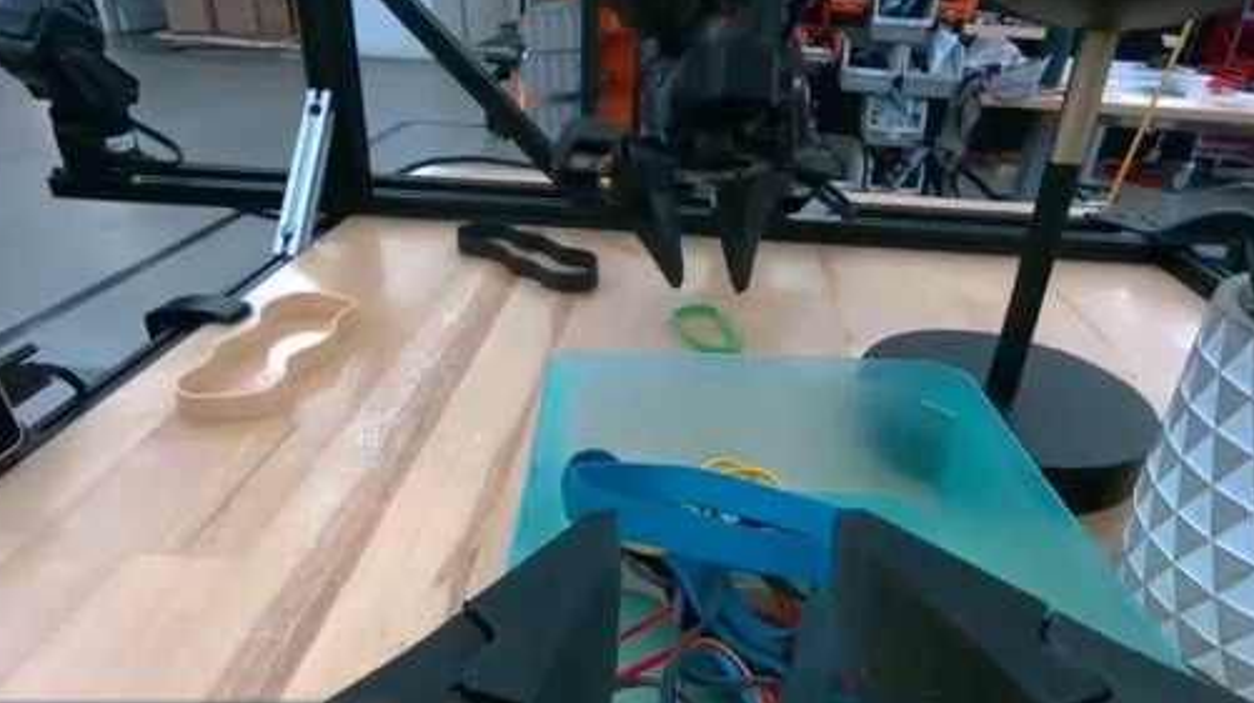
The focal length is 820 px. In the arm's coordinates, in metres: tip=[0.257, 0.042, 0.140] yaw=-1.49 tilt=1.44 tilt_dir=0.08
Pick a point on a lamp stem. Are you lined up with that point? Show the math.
Lamp stem: at (1095, 48)
Going straight down, the gripper lands: below the picture
Error right in the picture ≈ 0.178 m
Error up in the picture ≈ 0.288 m
Picture right, in the arm's axes = (cos(yaw), sin(yaw)) = (cos(-1.49), sin(-1.49)) = (0.081, -0.997)
Picture up, in the arm's axes = (-sin(yaw), cos(yaw)) = (0.997, 0.081)
Move = error right * picture right + error up * picture up = 0.178 * (0.081, -0.997) + 0.288 * (0.997, 0.081) = (0.302, -0.154) m
Target = tip + move = (0.257, 0.042) + (0.302, -0.154) = (0.559, -0.112) m
Distance to move = sqrt(0.302^2 + (-0.154)^2) = 0.339 m
Lined up (within 0.02 m)? 0.339 >= 0.02, so no
